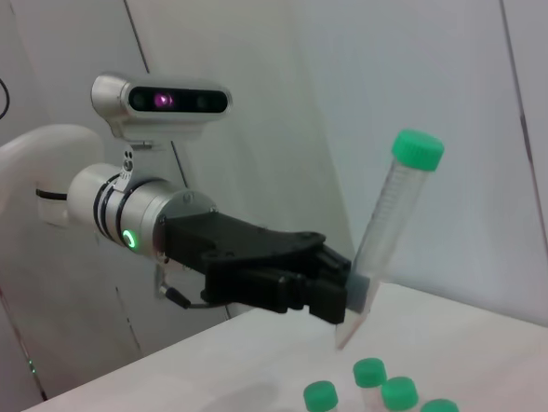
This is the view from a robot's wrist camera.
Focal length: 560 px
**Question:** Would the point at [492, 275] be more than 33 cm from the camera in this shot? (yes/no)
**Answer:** Yes.

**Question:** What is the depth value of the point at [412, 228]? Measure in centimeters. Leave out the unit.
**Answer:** 75

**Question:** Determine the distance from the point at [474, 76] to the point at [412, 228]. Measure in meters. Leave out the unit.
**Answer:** 0.24

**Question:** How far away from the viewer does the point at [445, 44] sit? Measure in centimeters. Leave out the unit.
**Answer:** 60

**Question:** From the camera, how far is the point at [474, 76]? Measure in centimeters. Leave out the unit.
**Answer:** 58

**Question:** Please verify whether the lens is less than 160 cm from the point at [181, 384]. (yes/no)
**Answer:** Yes.

